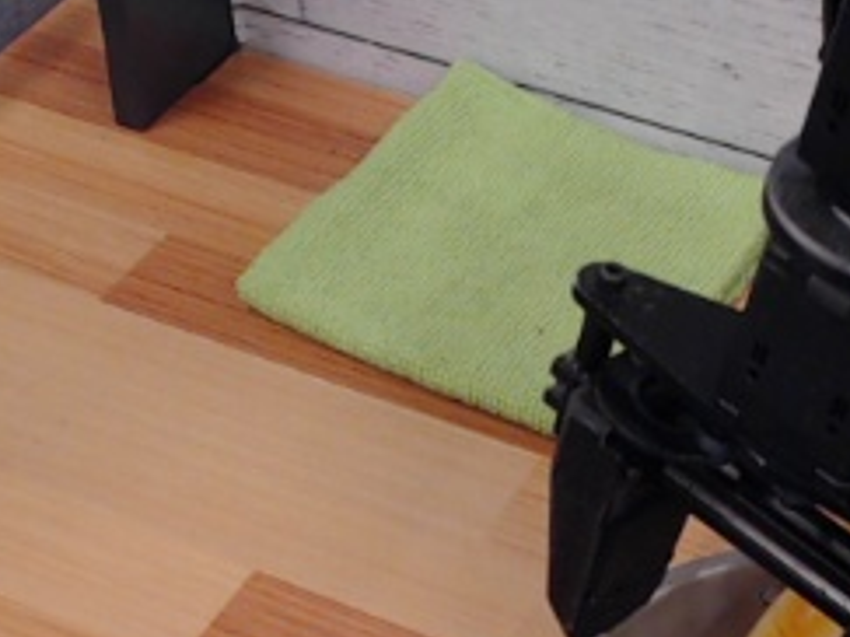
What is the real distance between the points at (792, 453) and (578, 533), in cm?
5.3
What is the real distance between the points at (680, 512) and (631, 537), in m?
0.01
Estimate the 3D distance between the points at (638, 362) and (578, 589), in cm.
4.4
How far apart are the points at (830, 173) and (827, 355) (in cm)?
2.9
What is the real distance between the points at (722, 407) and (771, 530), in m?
0.03
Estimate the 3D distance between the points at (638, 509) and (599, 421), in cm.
2.7
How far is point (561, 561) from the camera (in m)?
0.39
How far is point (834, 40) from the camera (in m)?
0.30
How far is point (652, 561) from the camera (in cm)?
40.0
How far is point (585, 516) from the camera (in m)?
0.37
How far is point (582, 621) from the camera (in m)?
0.39
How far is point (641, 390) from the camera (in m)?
0.36
